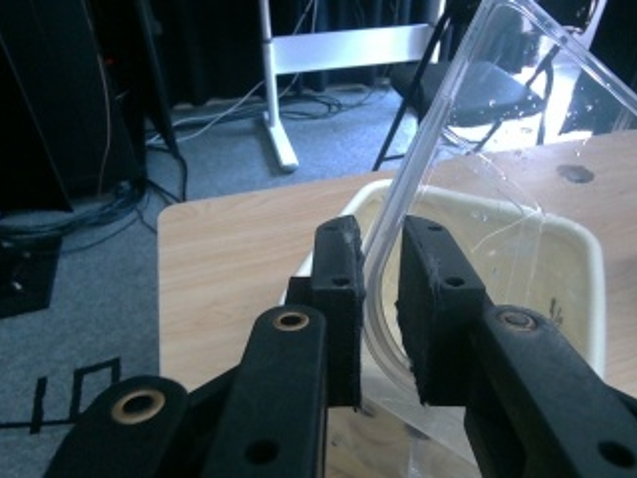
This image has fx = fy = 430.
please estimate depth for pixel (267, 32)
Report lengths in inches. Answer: 66.0 in or so.
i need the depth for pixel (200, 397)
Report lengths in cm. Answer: It's about 6.5 cm away.
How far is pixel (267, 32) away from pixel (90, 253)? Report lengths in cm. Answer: ~103.3 cm
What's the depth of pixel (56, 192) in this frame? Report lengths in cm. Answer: Somewhere near 125.8 cm.
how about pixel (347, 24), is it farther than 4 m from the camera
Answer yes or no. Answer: no
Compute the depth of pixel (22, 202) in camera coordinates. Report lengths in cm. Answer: Its depth is about 125.2 cm.
